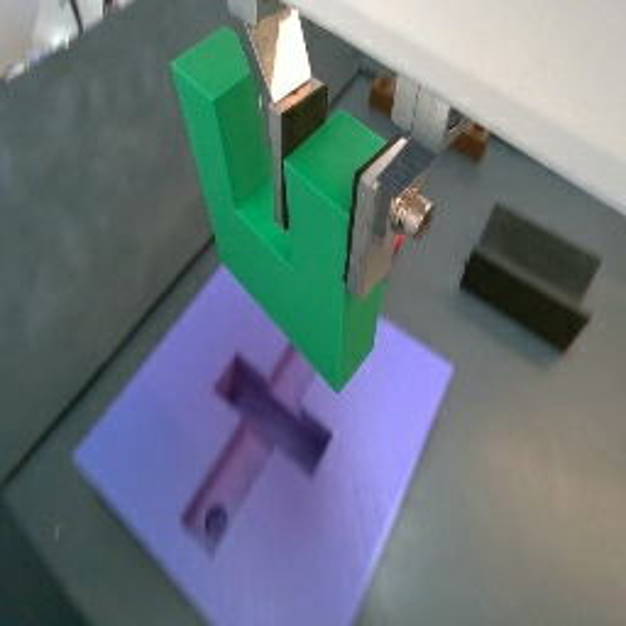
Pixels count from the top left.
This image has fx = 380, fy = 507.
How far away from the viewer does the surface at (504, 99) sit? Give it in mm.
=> 65 mm
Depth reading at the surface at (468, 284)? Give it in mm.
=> 432 mm
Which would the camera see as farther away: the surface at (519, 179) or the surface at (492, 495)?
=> The surface at (519, 179)
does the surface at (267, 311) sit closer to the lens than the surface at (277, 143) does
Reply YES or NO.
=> NO
